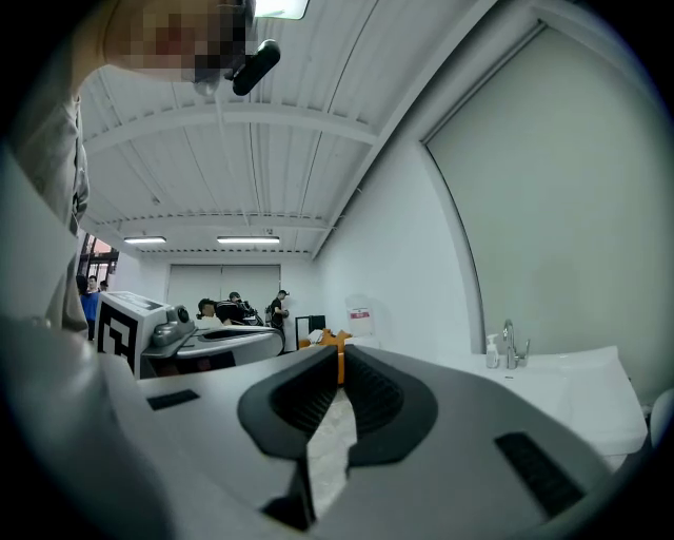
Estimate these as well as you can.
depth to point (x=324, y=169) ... 1.74m
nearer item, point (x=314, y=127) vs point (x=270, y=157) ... Point (x=314, y=127)
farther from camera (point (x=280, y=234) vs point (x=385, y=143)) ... Point (x=280, y=234)
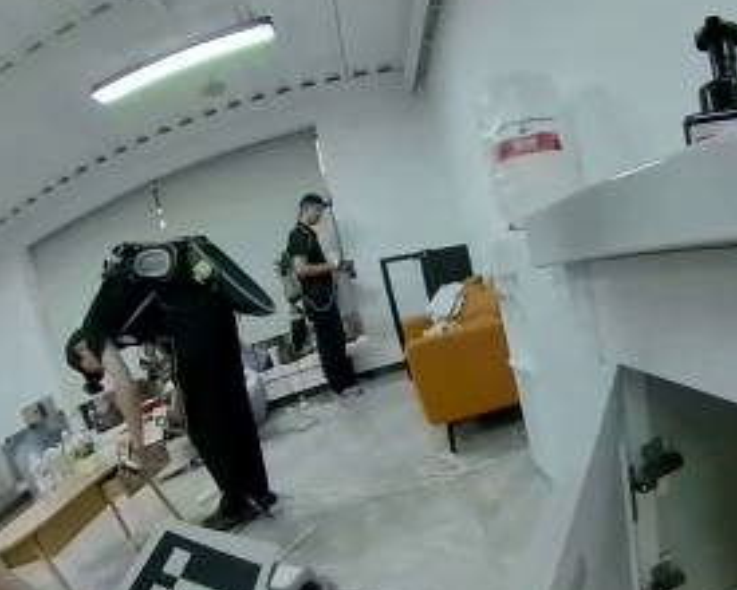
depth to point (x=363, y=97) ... 4.00m
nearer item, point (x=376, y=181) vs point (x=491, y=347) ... Point (x=491, y=347)
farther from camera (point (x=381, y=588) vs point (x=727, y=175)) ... Point (x=381, y=588)
